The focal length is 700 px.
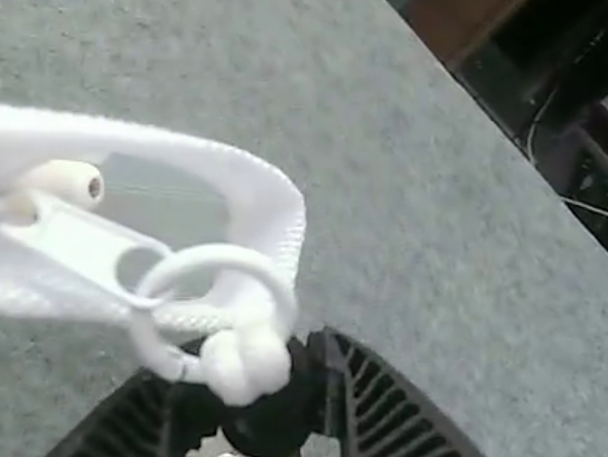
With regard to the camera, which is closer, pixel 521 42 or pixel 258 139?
pixel 258 139

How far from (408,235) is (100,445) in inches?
13.54

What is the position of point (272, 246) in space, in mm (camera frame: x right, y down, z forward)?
(-6, 3, 135)

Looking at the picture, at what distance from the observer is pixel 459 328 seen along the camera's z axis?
417mm

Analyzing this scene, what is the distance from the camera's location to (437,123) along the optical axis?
1.579 ft

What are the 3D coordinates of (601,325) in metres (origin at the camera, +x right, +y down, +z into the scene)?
(0.200, 0.066, 0.472)

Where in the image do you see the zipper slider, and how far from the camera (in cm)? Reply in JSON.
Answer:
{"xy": [83, 235], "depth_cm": 11.3}

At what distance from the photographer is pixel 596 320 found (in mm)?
472

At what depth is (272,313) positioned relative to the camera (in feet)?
0.406

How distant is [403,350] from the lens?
1.287 ft

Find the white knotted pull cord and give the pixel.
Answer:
(240,352)

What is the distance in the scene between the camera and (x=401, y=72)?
19.14 inches

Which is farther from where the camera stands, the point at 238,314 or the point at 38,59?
the point at 38,59

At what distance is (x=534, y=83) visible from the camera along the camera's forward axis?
5.497 ft

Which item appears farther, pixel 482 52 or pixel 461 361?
pixel 482 52

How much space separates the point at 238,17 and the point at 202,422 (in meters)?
0.364

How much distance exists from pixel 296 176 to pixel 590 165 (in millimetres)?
1419

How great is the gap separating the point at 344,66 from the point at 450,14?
0.825 m

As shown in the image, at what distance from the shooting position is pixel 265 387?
11.6 centimetres
